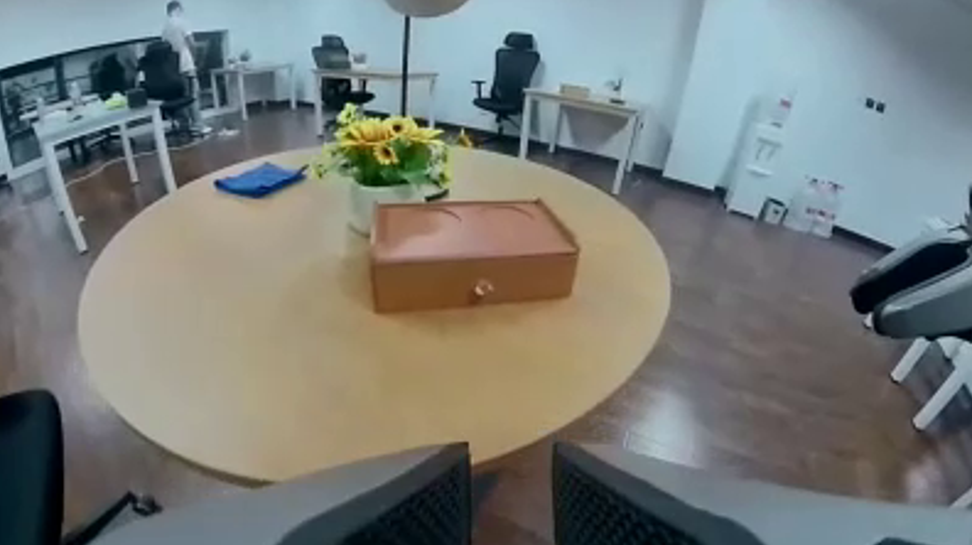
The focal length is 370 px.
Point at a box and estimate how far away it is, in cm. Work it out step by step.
Position in the image: (474, 251)
Edges: (368, 259), (577, 248)
Apparent size = sqrt((577 - 368)**2 + (259 - 248)**2) = 209 px
Real size ~ 23.0 cm
Depth = focal length * real size / apparent size = 370 * 23.0 / 209 = 40.7 cm
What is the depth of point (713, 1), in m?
2.692
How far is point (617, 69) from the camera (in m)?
3.347
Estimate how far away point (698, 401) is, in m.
1.231
